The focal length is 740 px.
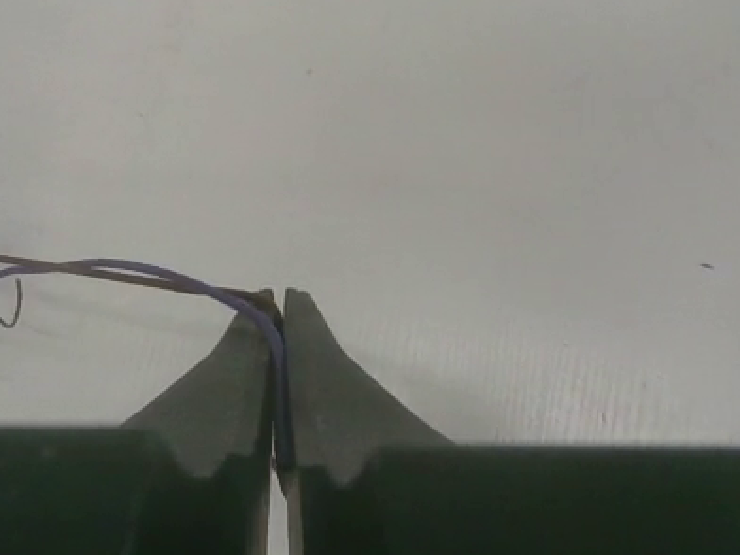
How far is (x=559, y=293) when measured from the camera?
1.208 feet

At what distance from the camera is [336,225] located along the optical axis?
1.270 feet

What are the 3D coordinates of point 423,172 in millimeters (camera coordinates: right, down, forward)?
(27, -55, 388)

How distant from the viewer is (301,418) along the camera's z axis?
8.8 cm

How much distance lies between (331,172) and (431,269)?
7.4 cm

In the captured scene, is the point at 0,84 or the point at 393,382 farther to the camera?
the point at 0,84

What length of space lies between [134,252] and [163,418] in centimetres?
32.9

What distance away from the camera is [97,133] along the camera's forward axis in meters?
0.415

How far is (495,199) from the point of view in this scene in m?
0.382

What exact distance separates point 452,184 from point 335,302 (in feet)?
0.280

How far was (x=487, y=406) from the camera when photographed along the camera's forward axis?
0.360 m

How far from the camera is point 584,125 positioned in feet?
1.265

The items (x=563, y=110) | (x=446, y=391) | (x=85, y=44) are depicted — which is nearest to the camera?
(x=446, y=391)

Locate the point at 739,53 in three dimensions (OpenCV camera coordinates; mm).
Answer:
(183, -113, 386)

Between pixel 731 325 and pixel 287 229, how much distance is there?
0.213m

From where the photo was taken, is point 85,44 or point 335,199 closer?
point 335,199

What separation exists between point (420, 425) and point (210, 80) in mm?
362

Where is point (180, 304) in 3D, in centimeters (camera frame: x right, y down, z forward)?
(-10.0, 1.4, 38.6)

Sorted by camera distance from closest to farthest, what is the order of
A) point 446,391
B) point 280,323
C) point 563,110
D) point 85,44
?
point 280,323 < point 446,391 < point 563,110 < point 85,44

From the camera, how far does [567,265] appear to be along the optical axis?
0.371m

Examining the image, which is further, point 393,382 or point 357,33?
point 357,33

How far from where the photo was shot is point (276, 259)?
1.268 feet

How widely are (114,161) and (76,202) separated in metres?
0.032
